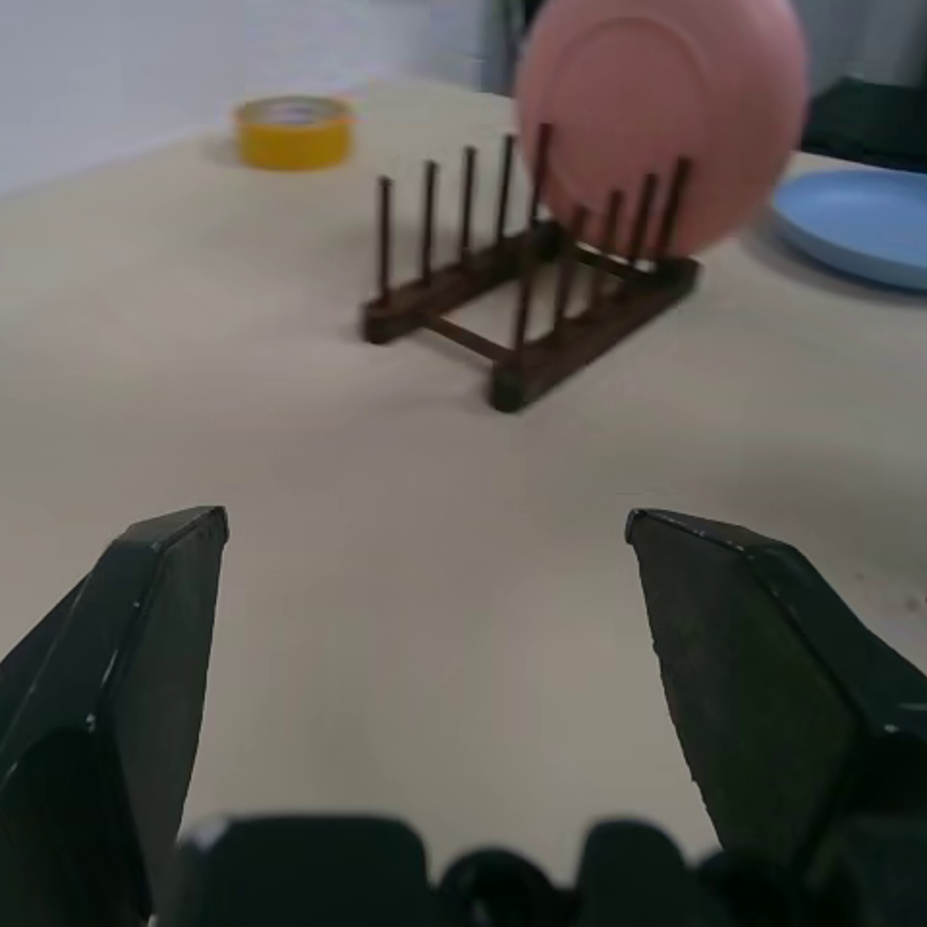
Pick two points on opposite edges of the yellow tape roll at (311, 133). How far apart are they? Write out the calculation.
Actual size ≈ 10.1 cm
Endpoints: (236, 133), (352, 133)
Size in pixels = 352 − 236 = 116 px
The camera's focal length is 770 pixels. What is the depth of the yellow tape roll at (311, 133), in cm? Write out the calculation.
Distance from the camera = focal length × actual size ÷ size in pixels = 770 × 10.1 ÷ 116 = 67.0 cm
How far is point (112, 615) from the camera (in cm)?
6.9
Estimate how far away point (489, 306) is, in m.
0.47
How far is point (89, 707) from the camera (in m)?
0.06
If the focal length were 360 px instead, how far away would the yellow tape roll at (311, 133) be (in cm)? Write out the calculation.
Distance from the camera = focal length × actual size ÷ size in pixels = 360 × 10.1 ÷ 116 = 31.3 cm
